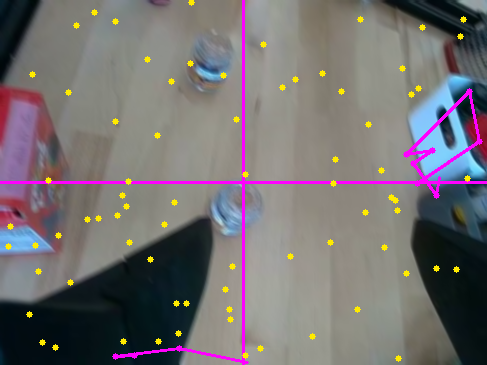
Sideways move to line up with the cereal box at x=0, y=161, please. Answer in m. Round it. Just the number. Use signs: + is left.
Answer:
+0.15
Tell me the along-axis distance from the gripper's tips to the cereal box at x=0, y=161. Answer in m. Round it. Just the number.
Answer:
0.06
